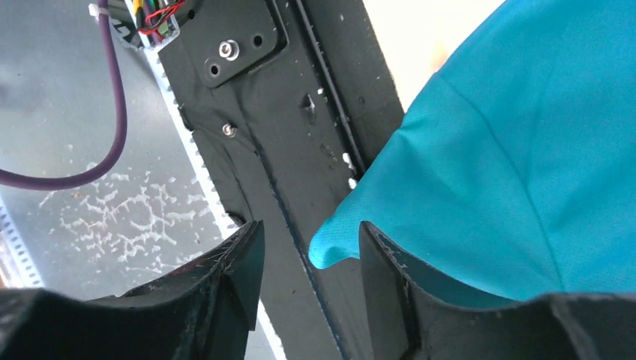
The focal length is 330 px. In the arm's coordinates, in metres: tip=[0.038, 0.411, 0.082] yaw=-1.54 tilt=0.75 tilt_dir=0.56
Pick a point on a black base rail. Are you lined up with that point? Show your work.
Black base rail: pixel (292, 112)
Going straight down, the gripper lands at: (341, 202)
Gap right in the picture ≈ -0.044 m
Gap up in the picture ≈ 0.049 m
Picture right, in the arm's axes = (cos(yaw), sin(yaw)) = (cos(-1.54), sin(-1.54)) = (0.031, -1.000)
Picture up, in the arm's axes = (-sin(yaw), cos(yaw)) = (1.000, 0.031)
Move = gap right × picture right + gap up × picture up = -0.044 × (0.031, -1.000) + 0.049 × (1.000, 0.031) = (0.048, 0.046) m
New position = tip + move = (0.038, 0.411) + (0.048, 0.046) = (0.086, 0.457) m
Length of the move = √(0.048² + 0.046²) = 0.066 m
Lined up (within 0.02 m)? 0.066 ≥ 0.02, so no
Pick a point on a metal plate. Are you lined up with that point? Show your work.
Metal plate: pixel (67, 225)
Going straight down, the gripper lands at: (341, 202)
Gap right in the picture ≈ -0.333 m
Gap up in the picture ≈ -0.080 m
Picture right, in the arm's axes = (cos(yaw), sin(yaw)) = (cos(-1.54), sin(-1.54)) = (0.031, -1.000)
Picture up, in the arm's axes = (-sin(yaw), cos(yaw)) = (1.000, 0.031)
Move = gap right × picture right + gap up × picture up = -0.333 × (0.031, -1.000) + (-0.080) × (1.000, 0.031) = (-0.090, 0.331) m
New position = tip + move = (0.038, 0.411) + (-0.090, 0.331) = (-0.052, 0.742) m
Length of the move = √((-0.090)² + 0.331²) = 0.343 m
Lined up (within 0.02 m)? 0.343 ≥ 0.02, so no
